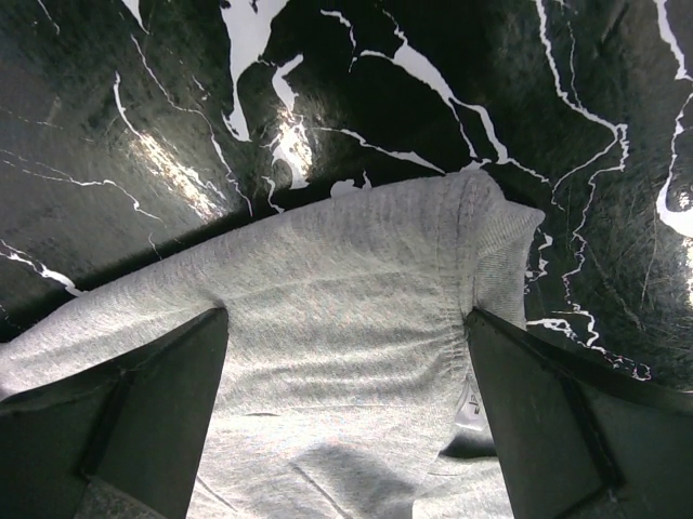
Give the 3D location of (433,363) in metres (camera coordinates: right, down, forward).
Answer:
(0.031, 0.037, 0.157)

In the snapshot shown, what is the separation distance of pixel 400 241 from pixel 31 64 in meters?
0.10

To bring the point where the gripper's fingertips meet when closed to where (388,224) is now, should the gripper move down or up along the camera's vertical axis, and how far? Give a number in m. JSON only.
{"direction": "up", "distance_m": 0.030}

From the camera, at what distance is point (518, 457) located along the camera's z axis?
107 mm

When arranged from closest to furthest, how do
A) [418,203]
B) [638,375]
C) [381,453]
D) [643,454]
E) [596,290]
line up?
[643,454] → [418,203] → [596,290] → [638,375] → [381,453]

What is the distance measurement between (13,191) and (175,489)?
0.333 feet

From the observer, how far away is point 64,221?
0.14 metres

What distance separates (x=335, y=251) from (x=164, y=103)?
59 millimetres

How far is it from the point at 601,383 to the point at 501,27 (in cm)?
7.5

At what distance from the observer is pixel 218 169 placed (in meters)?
0.12

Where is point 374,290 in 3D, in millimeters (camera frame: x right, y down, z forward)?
(7, 8, 136)

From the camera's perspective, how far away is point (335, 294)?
13.9 centimetres

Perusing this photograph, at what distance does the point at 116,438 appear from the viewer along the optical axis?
7.9 centimetres

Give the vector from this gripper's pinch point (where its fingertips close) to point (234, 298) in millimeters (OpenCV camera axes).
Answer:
(-37, -8, -7)

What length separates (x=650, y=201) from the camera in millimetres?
113

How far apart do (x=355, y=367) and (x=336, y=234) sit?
0.205 feet

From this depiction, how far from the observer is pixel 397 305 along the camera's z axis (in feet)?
0.46

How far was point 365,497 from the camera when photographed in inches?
9.67

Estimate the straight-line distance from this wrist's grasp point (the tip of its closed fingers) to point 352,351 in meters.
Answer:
0.01

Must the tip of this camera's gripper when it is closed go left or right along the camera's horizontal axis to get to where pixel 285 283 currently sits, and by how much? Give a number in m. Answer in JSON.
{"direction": "left", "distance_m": 0.019}

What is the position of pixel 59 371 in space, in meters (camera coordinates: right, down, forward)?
(-0.120, 0.044, 0.172)

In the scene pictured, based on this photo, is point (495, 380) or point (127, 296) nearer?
point (495, 380)

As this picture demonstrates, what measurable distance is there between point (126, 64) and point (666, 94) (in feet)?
0.41

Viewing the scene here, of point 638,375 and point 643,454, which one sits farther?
point 638,375

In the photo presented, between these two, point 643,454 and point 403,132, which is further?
point 403,132

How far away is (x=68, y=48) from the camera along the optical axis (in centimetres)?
9.8

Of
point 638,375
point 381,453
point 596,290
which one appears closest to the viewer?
point 596,290
